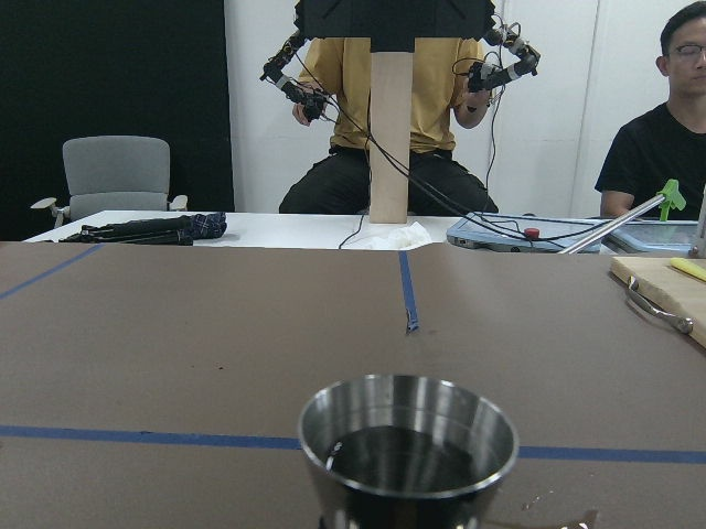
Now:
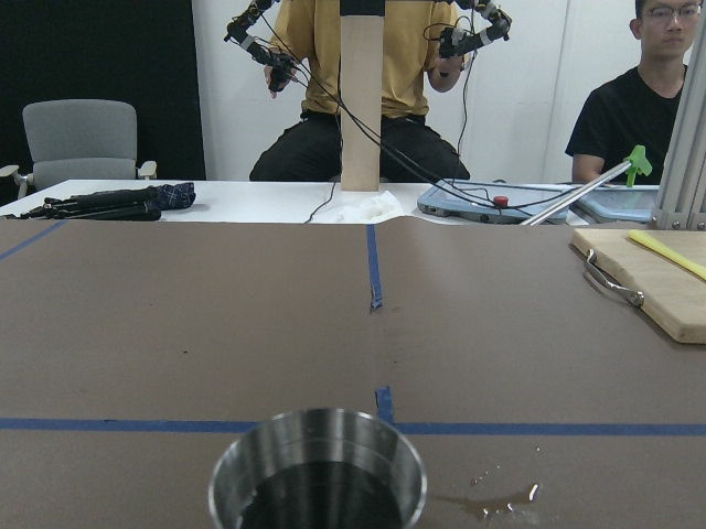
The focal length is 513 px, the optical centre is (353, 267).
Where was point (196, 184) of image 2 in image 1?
[227, 215]
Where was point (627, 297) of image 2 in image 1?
[674, 323]
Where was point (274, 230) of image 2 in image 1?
[306, 255]
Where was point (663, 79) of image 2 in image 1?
[693, 115]
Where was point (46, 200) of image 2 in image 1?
[84, 227]
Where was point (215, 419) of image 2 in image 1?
[252, 434]
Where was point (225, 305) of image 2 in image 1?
[259, 325]
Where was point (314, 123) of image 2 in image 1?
[343, 158]
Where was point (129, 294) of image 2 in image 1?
[164, 313]
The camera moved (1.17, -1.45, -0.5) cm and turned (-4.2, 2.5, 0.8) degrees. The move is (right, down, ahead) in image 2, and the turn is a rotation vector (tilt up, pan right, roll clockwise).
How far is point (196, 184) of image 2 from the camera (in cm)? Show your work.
Match in image 1: (227, 215)
Lens distortion: small
Corrected for the turn = (227, 215) rotated by (4.2, -2.5, -0.8) degrees = (201, 178)
Parallax in y = 178 − 184 = -6 px, too small to triangulate
Depth by eye ≈ 130.4 cm
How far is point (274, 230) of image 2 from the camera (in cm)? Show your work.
Match in image 1: (306, 255)
Lens distortion: small
Corrected for the turn = (306, 255) rotated by (4.2, -2.5, -0.8) degrees = (283, 218)
Parallax in y = 218 − 230 = -12 px
Pixels from centre = 218 − 267 = -49 px
Depth = (focal length × move down − pixels from centre × move ahead) ÷ parallax = (513 × (-1.45) − (-49) × (-0.5)) ÷ (-12) = (-743.85 − 24.5) ÷ (-12) = -768.35 ÷ (-12) = 64.0 cm
